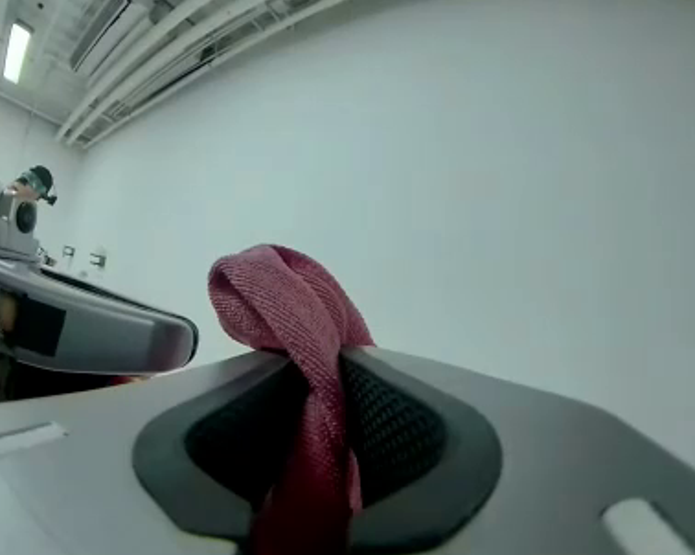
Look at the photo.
<question>From the camera's point of view, which is nearer: point <182, 302> or point <385, 179>?</question>
<answer>point <385, 179></answer>
<question>What's the depth to point <181, 278>?</question>
<answer>around 1.425 m</answer>
<question>Which is nearest the camera out of point <280, 19> and point <118, 326>?</question>
<answer>point <118, 326></answer>
